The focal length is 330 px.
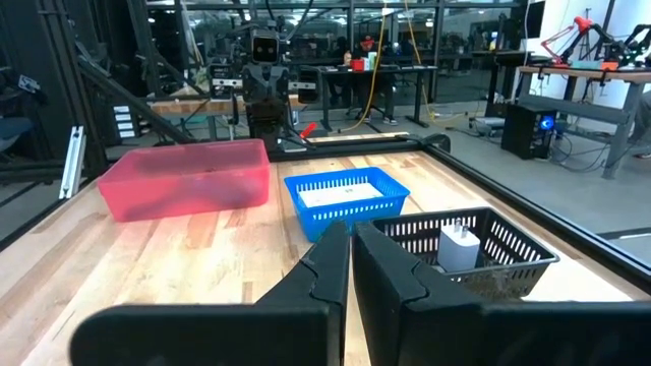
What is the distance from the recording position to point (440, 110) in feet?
15.24

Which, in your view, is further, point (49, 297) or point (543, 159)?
point (543, 159)

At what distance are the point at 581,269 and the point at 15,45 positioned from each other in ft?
11.21

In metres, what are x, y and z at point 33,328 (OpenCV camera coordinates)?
(-0.274, 0.139, 0.310)

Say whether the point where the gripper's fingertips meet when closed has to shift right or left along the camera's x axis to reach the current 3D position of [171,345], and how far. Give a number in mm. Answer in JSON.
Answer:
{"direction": "left", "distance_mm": 27}

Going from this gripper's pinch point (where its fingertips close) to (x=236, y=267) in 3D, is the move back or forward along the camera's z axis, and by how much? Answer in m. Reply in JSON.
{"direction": "forward", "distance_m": 0.281}

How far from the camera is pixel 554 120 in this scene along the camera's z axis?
2935 mm

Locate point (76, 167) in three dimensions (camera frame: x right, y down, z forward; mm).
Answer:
(-466, -26, 620)

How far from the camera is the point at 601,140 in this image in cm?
290.3

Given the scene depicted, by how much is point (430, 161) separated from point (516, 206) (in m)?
0.24

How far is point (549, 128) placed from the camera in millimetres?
2956

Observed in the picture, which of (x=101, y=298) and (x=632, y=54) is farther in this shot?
(x=632, y=54)

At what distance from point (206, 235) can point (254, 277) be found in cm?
12.6

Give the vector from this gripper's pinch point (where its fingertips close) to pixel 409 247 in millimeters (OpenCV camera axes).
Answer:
(91, 60, 281)

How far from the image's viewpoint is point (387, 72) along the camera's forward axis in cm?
356.1

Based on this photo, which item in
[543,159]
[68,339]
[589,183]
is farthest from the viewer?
[543,159]

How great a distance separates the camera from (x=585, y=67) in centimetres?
288.6

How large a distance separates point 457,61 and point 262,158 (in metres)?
4.43

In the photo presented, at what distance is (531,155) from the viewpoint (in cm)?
302.2

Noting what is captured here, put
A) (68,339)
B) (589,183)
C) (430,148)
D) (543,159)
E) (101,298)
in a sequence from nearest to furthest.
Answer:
(68,339) < (101,298) < (430,148) < (589,183) < (543,159)

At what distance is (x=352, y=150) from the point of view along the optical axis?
770 millimetres

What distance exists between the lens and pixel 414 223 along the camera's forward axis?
0.39 meters

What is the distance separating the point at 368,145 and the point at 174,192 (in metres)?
0.46

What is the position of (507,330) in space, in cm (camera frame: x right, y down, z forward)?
(2.0, 1.6, 3.6)

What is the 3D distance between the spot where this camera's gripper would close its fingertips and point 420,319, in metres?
0.06

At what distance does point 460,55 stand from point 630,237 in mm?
3071

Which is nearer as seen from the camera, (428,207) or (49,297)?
(49,297)
